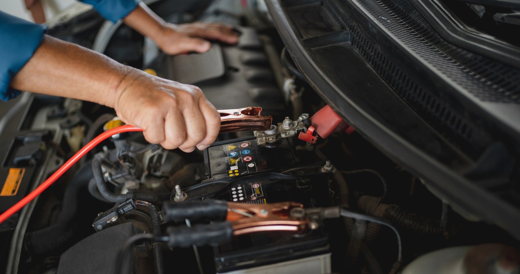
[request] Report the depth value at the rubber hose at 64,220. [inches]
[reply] The rubber hose at 64,220 sits about 30in away.
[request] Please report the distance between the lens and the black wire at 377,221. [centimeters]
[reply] The black wire at 377,221 sits about 58cm away.
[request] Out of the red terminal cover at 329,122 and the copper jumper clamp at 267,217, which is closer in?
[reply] Should be the copper jumper clamp.
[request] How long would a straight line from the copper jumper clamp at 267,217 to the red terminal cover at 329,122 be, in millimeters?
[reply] Somewhere around 193mm.
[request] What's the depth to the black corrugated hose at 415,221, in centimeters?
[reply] 65cm or so.
